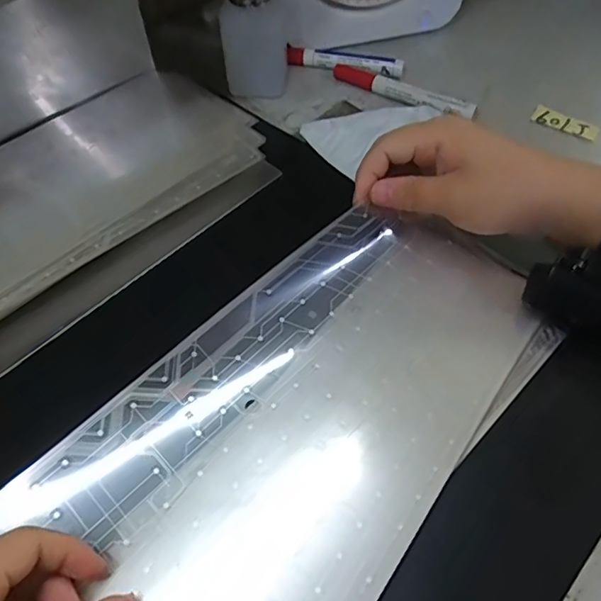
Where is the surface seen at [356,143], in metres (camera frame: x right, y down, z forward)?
(0.046, -0.129, 0.428)

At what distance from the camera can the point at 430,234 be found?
0.381 meters

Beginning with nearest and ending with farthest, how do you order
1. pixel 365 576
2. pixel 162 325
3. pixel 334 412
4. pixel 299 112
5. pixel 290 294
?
pixel 365 576 < pixel 334 412 < pixel 290 294 < pixel 299 112 < pixel 162 325

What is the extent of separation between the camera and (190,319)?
0.658 meters

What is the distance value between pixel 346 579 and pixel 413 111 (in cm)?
36.2

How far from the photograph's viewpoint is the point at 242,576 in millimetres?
263

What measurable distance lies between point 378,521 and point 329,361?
0.319ft

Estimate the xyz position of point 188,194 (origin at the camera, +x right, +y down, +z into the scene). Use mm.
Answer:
(-85, -81, 397)

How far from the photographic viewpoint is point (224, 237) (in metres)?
0.651

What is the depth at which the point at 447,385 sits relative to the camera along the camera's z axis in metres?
0.320

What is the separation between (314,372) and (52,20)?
0.341m

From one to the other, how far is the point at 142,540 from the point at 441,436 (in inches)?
6.83

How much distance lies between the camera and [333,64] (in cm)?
51.2

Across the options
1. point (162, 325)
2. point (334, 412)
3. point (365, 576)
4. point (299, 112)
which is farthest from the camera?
point (162, 325)

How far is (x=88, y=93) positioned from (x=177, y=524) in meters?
0.374

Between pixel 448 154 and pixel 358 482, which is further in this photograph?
pixel 448 154

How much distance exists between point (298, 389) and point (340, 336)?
45 millimetres

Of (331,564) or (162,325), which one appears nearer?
(331,564)

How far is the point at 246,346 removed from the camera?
328 mm

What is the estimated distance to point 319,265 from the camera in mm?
347

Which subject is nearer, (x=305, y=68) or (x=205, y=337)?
(x=205, y=337)

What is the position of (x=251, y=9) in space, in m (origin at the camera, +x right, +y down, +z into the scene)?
(-0.041, -0.249, 0.445)

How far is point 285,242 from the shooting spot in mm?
656
